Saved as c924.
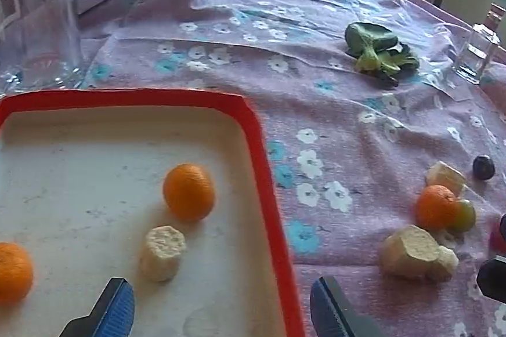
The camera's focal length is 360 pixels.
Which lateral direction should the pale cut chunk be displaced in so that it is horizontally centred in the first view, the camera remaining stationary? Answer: Right.
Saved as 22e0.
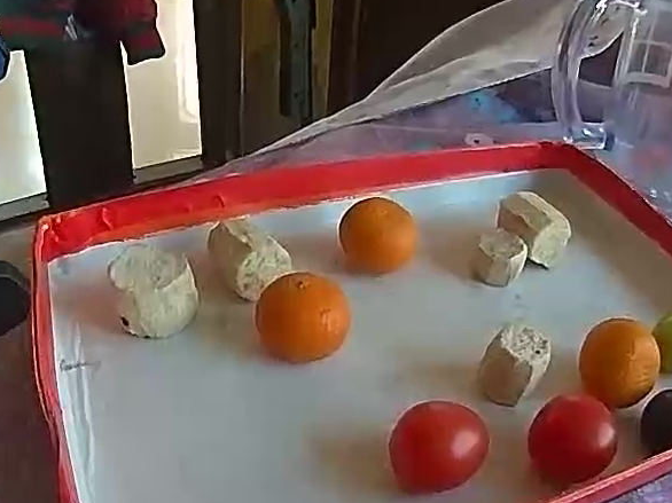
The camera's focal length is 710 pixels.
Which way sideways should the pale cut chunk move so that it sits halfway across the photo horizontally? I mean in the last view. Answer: Right.
